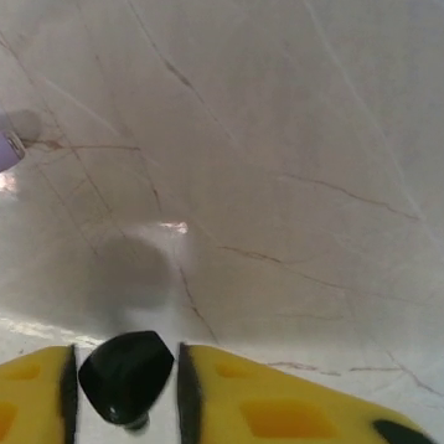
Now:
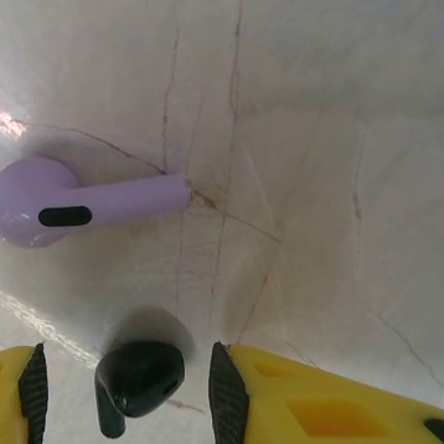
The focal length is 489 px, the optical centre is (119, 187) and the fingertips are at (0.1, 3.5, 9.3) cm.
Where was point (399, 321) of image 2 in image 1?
[313, 170]
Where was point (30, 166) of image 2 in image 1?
out of view
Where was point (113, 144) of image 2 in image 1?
out of view
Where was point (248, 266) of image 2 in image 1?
[130, 187]
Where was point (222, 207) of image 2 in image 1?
[66, 143]
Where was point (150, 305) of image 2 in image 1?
[80, 271]
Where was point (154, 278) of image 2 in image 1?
[62, 242]
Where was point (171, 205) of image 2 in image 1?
[4, 162]
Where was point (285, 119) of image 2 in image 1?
[54, 30]
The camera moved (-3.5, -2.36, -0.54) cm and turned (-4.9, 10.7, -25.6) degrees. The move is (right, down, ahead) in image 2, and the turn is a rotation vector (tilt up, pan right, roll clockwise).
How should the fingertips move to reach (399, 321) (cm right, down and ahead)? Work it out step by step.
Same point in image 1: (313, 170)
Lens distortion: small
Without the rotation = (313, 170) rotated by (4.9, -10.7, 25.6) degrees = (214, 193)
Parallax in x = 214 - 399 = -185 px
Pixels from centre = 214 - 119 = 95 px
Depth = (focal length × move right - pixels from centre × move ahead) / parallax = (489 × (-3.5) - 95 × (-0.54)) / (-185) = (-1711.5 - (-51.3)) / (-185) = -1660.2 / (-185) = 9.0 cm
Right of the camera = (x - centre x) × depth / focal length = (399 - 119) × 9.0 / 489 = 5.2 cm
Down from the camera = (y - centre y) × depth / focal length = (321 - 187) × 9.0 / 489 = 2.5 cm
From the fingertips = (right, down, depth) - fingertips = (5.2, 2.5, 9.0) - (0.1, 3.5, 9.3) = (5.1, -1.0, -0.3) cm
Between the fingers? no
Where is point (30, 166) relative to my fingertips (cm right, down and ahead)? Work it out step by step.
Same point in image 1: out of view, so can't triangulate
Depth by eye ≈ 7.7 cm
Right of the camera = (x - centre x) × depth / focal length = (30 - 119) × 7.7 / 489 = -1.4 cm
Down from the camera = (y - centre y) × depth / focal length = (166 - 187) × 7.7 / 489 = -0.3 cm
From the fingertips = (right, down, depth) - fingertips = (-1.4, -0.3, 7.7) - (0.1, 3.5, 9.3) = (-1.5, -3.8, -1.6) cm
Between the fingers? no
